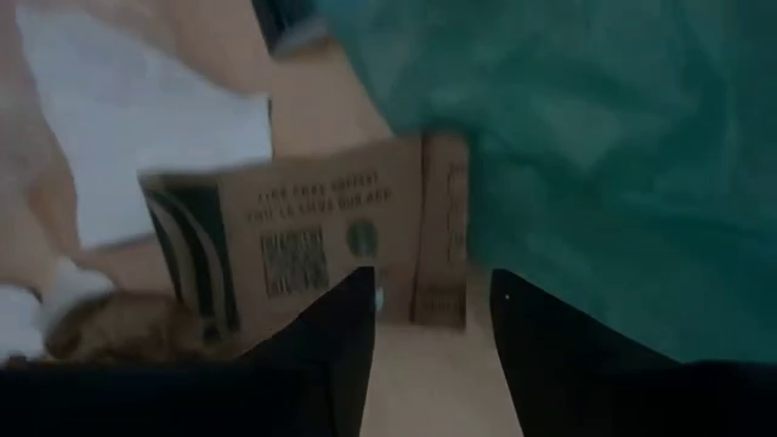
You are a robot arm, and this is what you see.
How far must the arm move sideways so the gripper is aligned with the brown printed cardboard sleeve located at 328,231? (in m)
left by 0.034 m

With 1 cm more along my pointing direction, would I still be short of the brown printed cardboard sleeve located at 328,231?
yep

